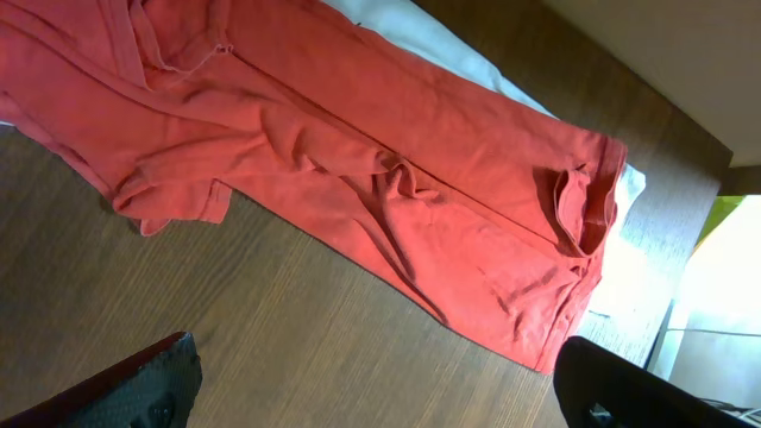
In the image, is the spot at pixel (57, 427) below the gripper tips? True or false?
True.
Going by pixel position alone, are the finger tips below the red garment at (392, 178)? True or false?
True.
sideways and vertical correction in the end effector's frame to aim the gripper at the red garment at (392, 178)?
It's 11 mm right and 32 mm down in the gripper's frame.
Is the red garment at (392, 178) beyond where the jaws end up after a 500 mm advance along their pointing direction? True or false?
false
